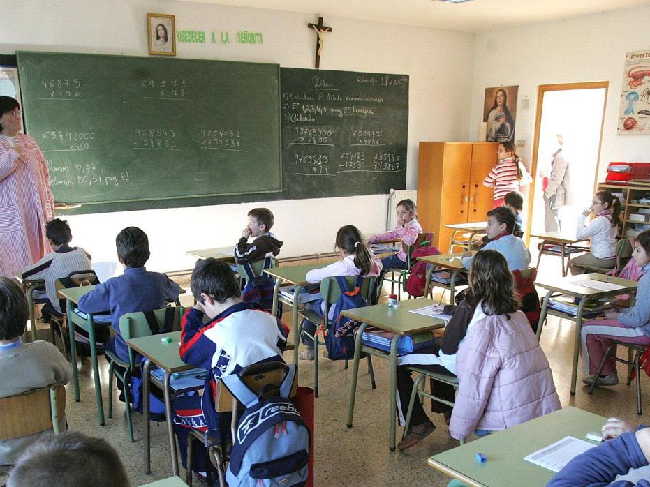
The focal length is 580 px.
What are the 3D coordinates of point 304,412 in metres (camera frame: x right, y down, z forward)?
(-0.08, 0.66, 2.24)

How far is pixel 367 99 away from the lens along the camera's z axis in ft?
25.9

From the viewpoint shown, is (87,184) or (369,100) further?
(369,100)

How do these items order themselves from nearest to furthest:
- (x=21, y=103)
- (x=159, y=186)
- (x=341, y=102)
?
(x=21, y=103) → (x=159, y=186) → (x=341, y=102)

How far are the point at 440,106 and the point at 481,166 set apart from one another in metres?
1.08

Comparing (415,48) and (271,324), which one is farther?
(415,48)

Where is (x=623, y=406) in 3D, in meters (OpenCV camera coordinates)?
(1.91, 1.05, 3.77)

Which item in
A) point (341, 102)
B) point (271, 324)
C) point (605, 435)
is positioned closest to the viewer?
point (605, 435)

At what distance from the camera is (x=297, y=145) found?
738 cm

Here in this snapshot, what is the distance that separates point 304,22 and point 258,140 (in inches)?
62.5

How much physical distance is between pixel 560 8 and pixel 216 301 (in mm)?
6516

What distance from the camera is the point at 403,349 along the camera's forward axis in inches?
119

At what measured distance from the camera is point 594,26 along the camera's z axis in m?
7.39

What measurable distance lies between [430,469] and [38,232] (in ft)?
11.9

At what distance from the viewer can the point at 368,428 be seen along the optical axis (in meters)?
3.36

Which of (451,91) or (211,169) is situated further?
(451,91)

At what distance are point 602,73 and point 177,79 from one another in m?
5.22

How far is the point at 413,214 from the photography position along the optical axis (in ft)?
17.9

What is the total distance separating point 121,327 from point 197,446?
0.68m

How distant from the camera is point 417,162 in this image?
861 cm

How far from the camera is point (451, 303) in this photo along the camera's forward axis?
212 inches

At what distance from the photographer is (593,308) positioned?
4.13 metres

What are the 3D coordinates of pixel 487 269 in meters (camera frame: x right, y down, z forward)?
(0.70, 0.11, 2.50)
